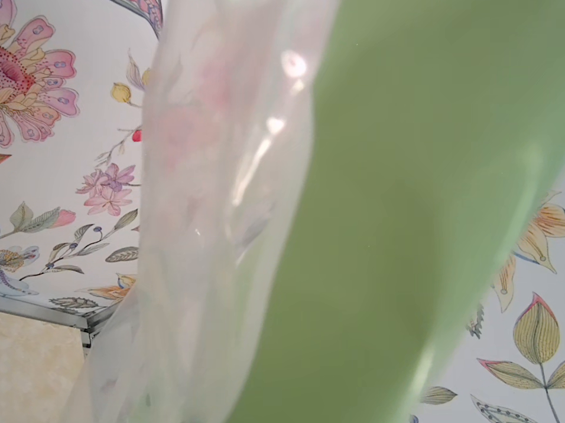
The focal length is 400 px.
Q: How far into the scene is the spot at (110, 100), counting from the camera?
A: Roughly 0.379 m
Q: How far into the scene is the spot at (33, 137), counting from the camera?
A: Roughly 0.369 m
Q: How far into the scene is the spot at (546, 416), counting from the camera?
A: Roughly 0.565 m
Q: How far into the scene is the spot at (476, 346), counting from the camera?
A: Roughly 0.611 m
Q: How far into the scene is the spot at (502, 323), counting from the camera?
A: Roughly 0.614 m
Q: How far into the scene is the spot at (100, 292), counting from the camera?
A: Roughly 0.683 m
